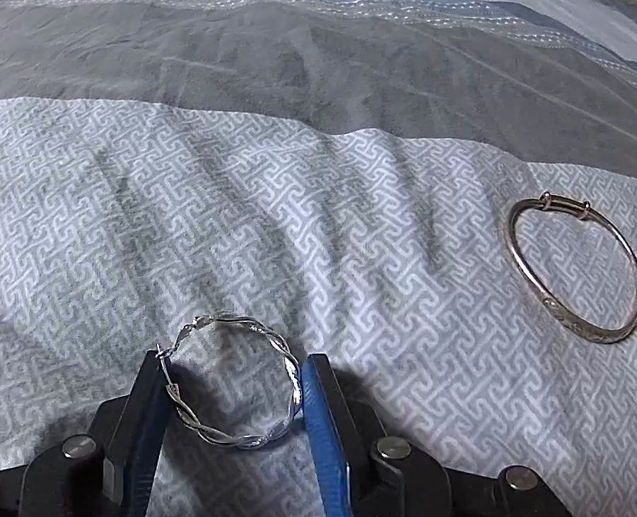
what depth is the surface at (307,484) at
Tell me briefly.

From the lens, the surface at (307,484) is about 9.4 centimeters away.

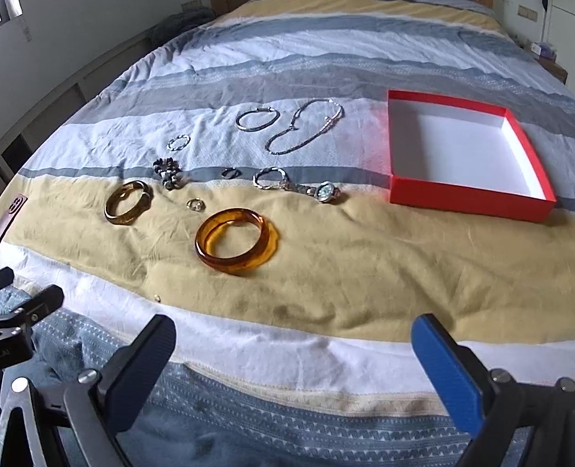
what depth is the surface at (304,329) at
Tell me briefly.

From the lens, the surface at (304,329) is about 22.2 centimeters away.

